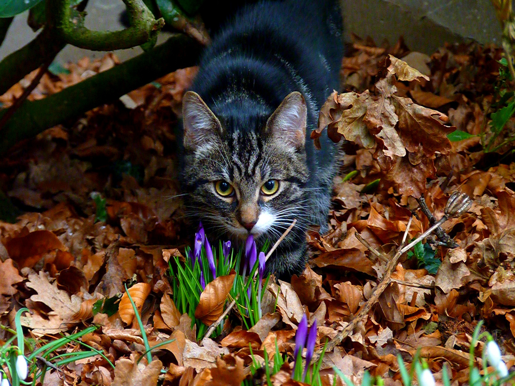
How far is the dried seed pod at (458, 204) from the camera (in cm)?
222.3
